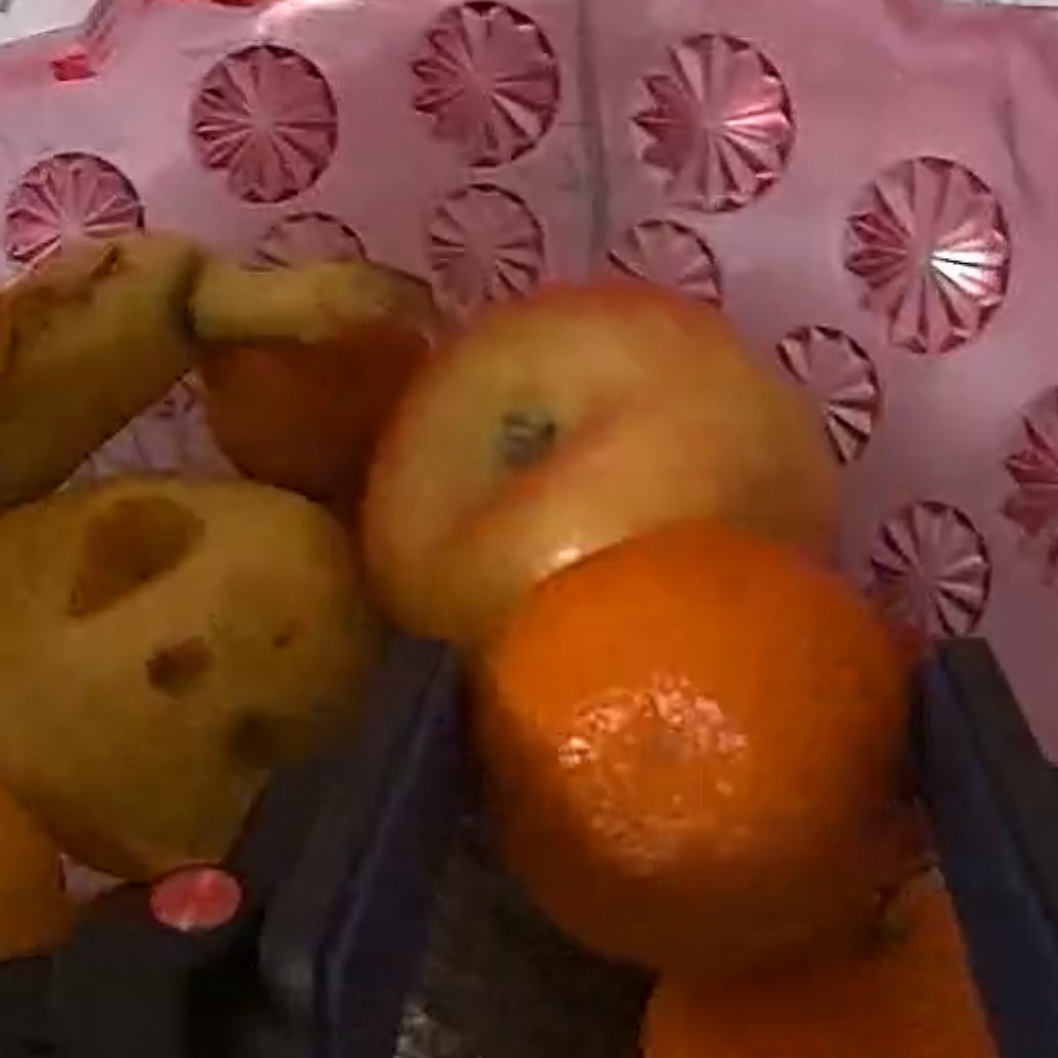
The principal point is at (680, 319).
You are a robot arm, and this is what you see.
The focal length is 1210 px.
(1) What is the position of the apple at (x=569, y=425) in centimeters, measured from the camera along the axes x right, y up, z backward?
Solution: [-1.5, -0.9, -15.2]
